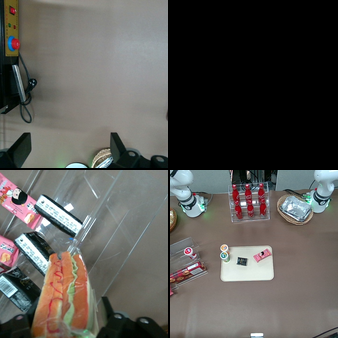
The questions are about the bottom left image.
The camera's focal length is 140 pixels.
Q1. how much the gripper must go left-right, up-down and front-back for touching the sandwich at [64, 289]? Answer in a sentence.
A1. The fingertips need to go 7 millimeters to the left, 21 millimeters up and 18 millimeters back.

